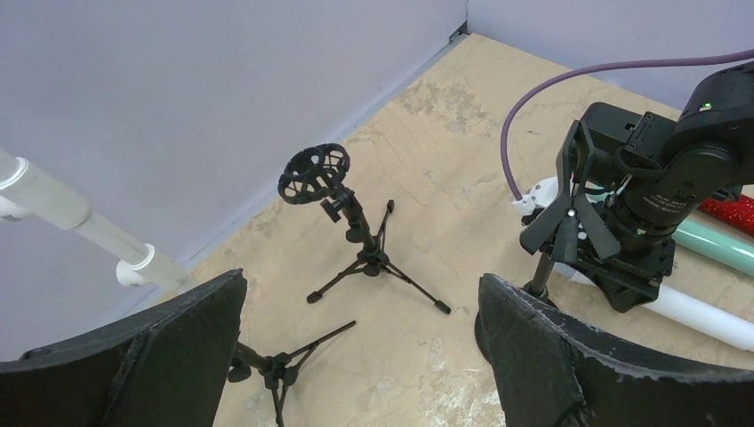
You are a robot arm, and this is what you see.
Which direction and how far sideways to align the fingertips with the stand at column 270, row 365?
left by 12.1 centimetres
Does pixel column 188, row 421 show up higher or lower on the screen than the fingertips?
lower
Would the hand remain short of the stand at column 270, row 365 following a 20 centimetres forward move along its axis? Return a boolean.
false
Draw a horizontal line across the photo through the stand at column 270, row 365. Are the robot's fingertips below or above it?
above
